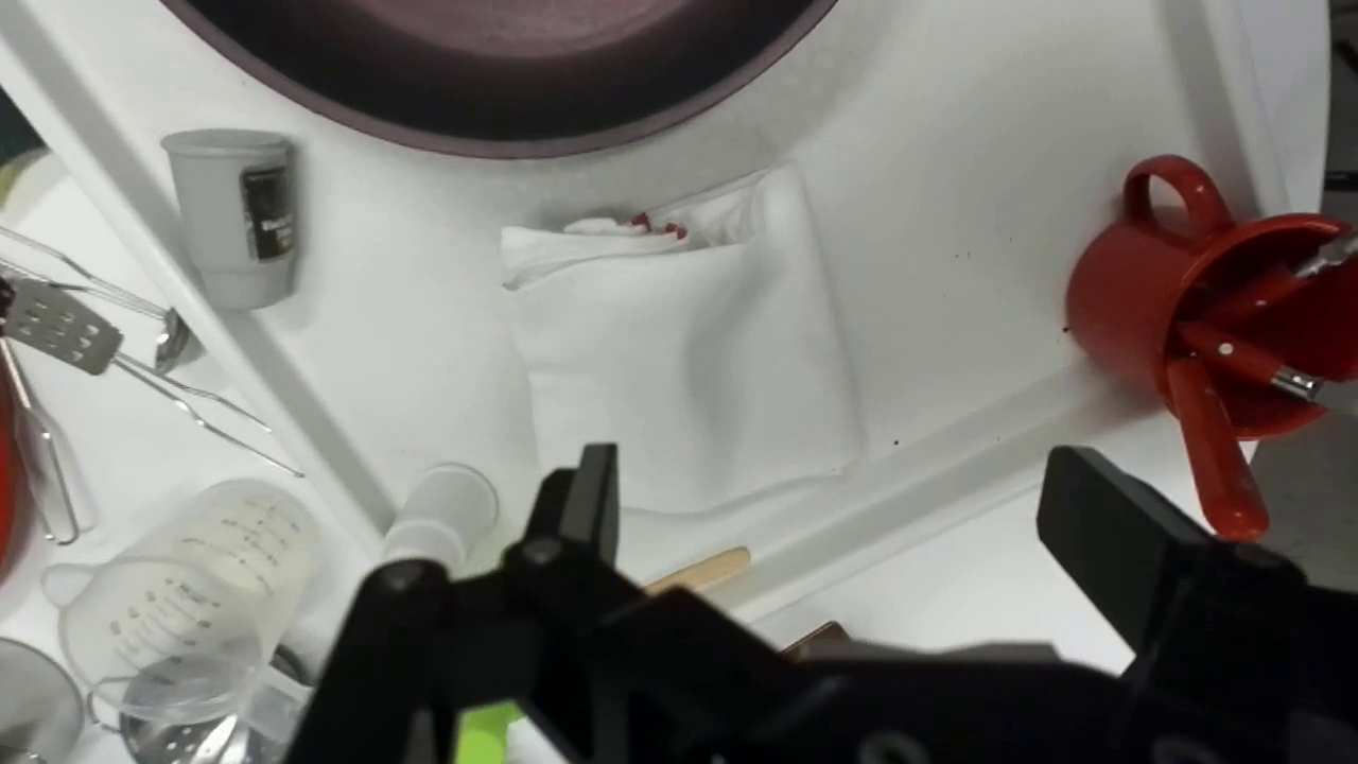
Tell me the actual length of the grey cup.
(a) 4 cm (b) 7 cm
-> b
